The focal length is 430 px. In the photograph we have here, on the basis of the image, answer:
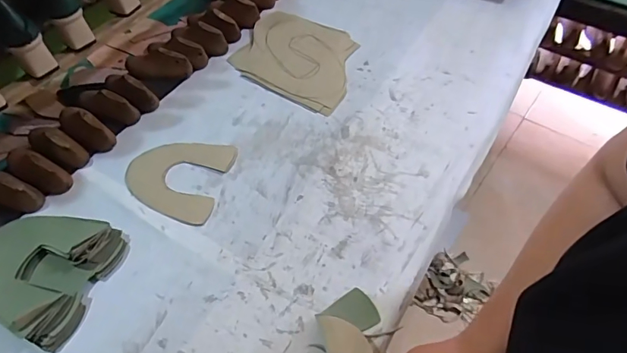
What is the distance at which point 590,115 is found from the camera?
1.830 meters

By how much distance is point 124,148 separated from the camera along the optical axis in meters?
0.743

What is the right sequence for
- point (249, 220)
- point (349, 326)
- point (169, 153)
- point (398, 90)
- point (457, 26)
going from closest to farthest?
point (349, 326)
point (249, 220)
point (169, 153)
point (398, 90)
point (457, 26)

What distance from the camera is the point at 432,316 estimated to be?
4.353 feet

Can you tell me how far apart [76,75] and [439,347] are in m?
1.048

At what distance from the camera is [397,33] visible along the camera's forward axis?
2.936ft

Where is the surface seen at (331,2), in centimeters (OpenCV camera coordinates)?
(4.1, -39.8, 97.5)

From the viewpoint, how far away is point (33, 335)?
531 mm

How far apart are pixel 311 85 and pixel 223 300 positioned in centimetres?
42.8

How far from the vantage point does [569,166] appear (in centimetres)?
173.0

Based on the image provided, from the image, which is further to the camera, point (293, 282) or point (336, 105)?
point (336, 105)

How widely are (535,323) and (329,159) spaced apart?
0.454 meters

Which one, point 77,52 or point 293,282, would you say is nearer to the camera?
point 293,282

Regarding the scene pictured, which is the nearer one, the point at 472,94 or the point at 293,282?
the point at 293,282

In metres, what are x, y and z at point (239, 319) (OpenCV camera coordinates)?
(-0.098, 0.189, 0.567)

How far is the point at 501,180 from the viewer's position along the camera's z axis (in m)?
1.659

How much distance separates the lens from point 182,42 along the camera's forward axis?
0.839m

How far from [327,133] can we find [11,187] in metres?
0.509

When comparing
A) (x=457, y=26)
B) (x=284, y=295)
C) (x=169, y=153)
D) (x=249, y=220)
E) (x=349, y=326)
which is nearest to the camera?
(x=349, y=326)

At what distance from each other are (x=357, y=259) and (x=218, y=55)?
1.756ft

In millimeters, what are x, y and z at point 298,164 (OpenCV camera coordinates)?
(-25, -20, 713)

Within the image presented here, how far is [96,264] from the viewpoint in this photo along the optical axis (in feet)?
1.974

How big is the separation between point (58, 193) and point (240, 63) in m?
0.414
